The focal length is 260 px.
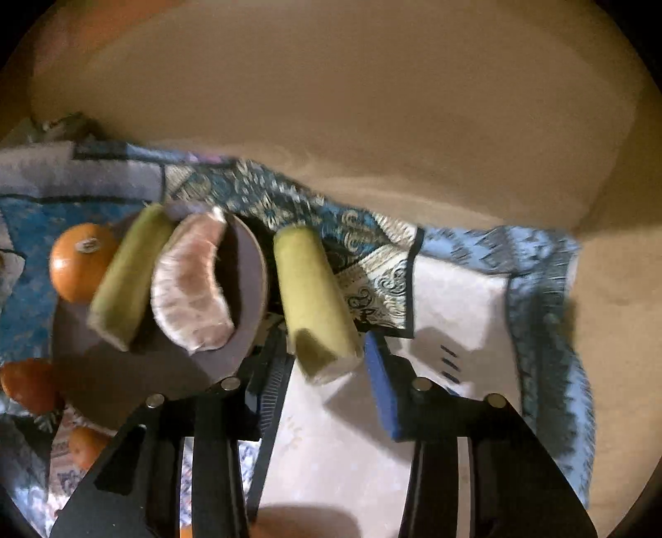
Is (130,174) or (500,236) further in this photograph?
(130,174)

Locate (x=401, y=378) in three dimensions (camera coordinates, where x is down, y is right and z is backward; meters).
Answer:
(0.036, 0.027, -0.081)

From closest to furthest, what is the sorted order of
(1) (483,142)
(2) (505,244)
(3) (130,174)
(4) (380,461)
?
(4) (380,461)
(1) (483,142)
(2) (505,244)
(3) (130,174)

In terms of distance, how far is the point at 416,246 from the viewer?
171 mm

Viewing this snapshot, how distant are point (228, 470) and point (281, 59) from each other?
0.206 meters

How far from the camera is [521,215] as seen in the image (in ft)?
0.535

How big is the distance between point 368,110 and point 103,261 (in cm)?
21.2

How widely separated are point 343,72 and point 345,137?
0.166 ft

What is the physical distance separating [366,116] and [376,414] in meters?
0.188

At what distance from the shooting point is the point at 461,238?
0.549ft

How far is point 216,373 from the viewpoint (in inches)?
4.89

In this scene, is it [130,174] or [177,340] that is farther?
[130,174]

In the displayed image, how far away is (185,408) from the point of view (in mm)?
68

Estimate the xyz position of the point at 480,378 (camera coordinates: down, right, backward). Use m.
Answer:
(0.071, 0.107, -0.140)

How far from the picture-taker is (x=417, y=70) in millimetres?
112

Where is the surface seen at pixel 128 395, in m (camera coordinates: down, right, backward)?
(0.076, -0.122, -0.112)

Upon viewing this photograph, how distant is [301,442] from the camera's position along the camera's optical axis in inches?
4.64

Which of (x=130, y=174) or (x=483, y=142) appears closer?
(x=483, y=142)

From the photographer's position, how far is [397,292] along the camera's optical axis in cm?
18.7

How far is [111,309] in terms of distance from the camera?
4.51 inches

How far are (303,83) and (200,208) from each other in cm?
13.0

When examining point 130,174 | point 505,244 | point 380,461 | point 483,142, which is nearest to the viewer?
point 380,461

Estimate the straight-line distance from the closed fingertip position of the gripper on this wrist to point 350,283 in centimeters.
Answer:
7.1

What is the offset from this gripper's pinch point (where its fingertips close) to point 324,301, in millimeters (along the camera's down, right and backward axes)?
(-22, -1, -2)

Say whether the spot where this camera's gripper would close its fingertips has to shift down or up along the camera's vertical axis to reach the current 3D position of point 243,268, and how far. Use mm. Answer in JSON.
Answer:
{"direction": "up", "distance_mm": 40}

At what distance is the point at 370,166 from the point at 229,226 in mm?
117

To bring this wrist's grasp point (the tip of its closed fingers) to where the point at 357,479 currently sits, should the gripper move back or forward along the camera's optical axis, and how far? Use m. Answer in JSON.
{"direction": "back", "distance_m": 0.024}
